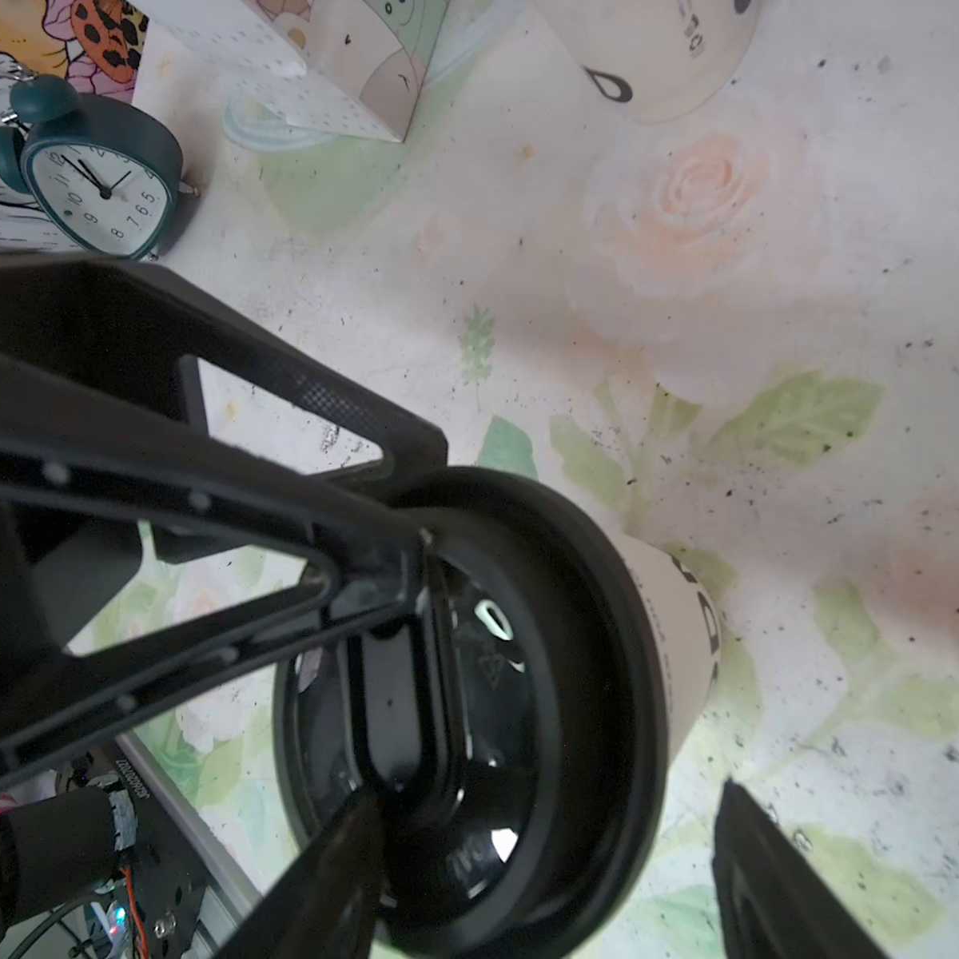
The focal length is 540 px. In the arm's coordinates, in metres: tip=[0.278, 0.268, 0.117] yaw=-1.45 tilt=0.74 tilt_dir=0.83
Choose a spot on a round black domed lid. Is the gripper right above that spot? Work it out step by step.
Round black domed lid: at (546, 662)
Going straight down, the gripper lands at: (553, 808)
Gap right in the picture ≈ 0.003 m
Gap up in the picture ≈ 0.026 m
Picture right, in the arm's axes = (cos(yaw), sin(yaw)) = (cos(-1.45), sin(-1.45)) = (0.121, -0.993)
Picture up, in the arm's axes = (-sin(yaw), cos(yaw)) = (0.993, 0.121)
Move = gap right * picture right + gap up * picture up = 0.003 * (0.121, -0.993) + 0.026 * (0.993, 0.121) = (0.026, 0.000) m
Target = tip + move = (0.278, 0.268) + (0.026, 0.000) = (0.304, 0.268) m
Distance to move = sqrt(0.026^2 + 0.000^2) = 0.026 m
Lined up (within 0.02 m)? 0.026 >= 0.02, so no
